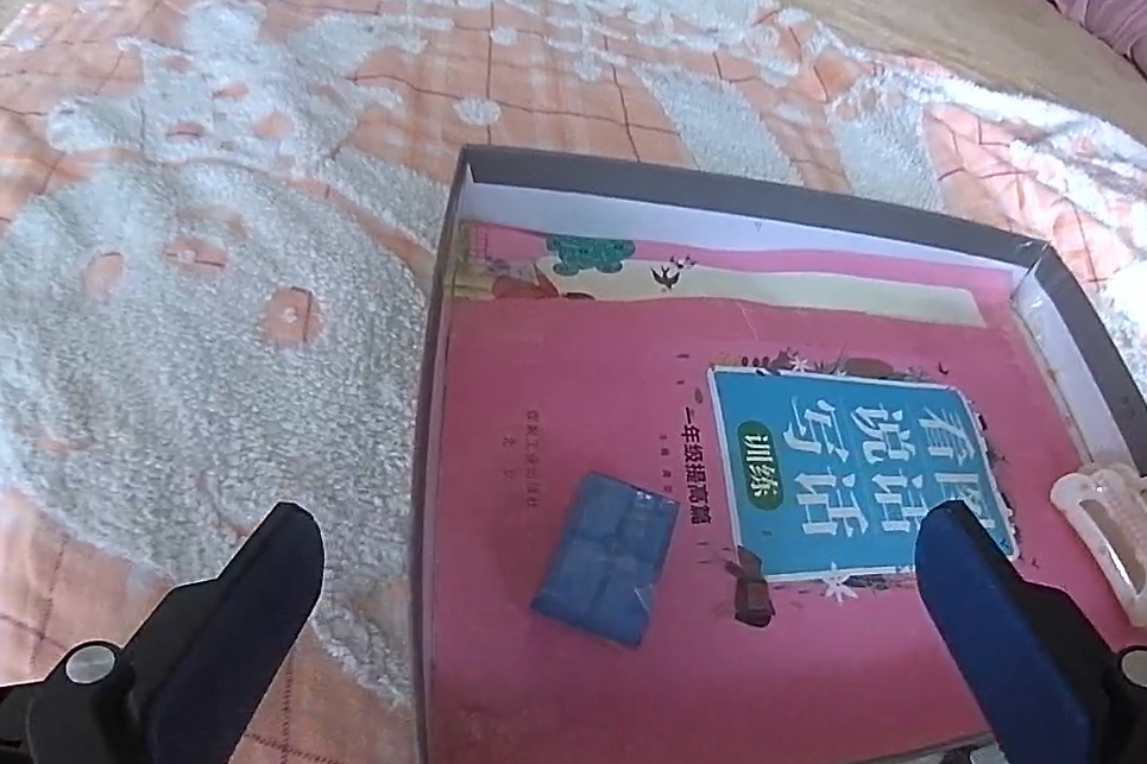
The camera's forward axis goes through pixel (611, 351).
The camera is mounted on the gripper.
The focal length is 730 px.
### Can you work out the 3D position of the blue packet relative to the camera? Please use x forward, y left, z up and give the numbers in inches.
[7.4, 0.1, -2.6]

